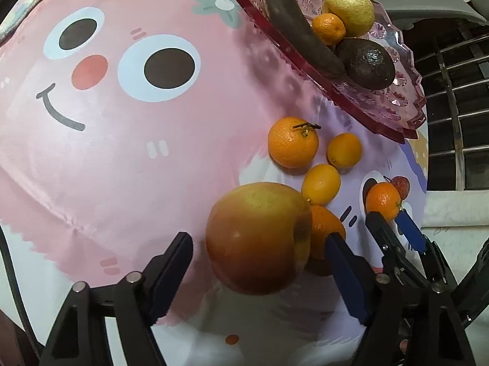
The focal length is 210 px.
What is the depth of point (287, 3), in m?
0.14
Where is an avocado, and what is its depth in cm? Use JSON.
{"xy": [368, 65], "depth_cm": 16.7}
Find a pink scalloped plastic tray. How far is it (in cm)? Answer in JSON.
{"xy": [391, 112], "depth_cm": 18.1}
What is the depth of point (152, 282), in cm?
6.9
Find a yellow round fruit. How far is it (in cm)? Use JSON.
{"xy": [321, 184], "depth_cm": 15.7}
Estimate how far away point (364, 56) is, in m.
0.17
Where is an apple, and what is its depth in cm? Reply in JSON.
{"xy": [258, 226], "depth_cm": 9.7}
